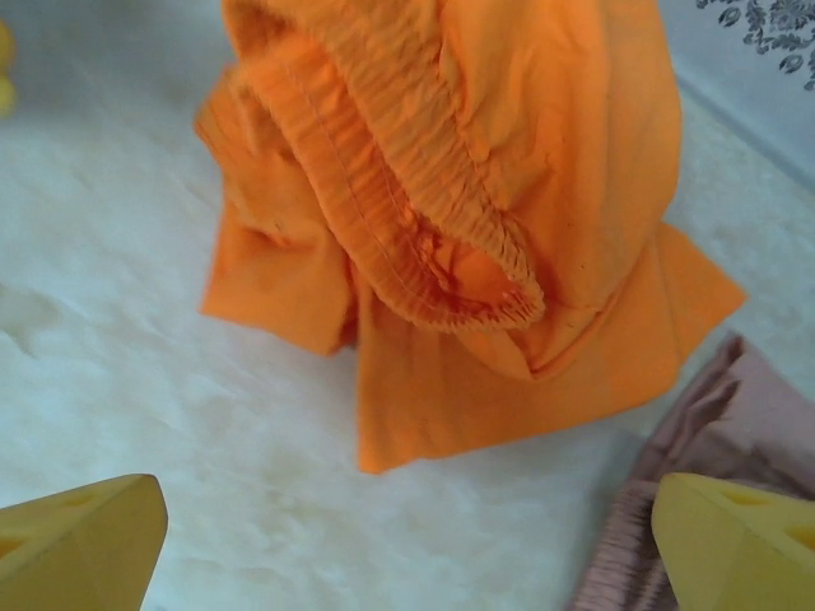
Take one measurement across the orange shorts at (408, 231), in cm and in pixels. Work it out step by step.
Physical span: about 23.1 cm
Opposite edges: (219, 239), (660, 221)
Span in the image = sqrt((660 - 219)^2 + (239 - 221)^2) = 441 px
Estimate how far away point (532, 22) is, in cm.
20.8
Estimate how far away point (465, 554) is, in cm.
25.6
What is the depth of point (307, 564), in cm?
23.7
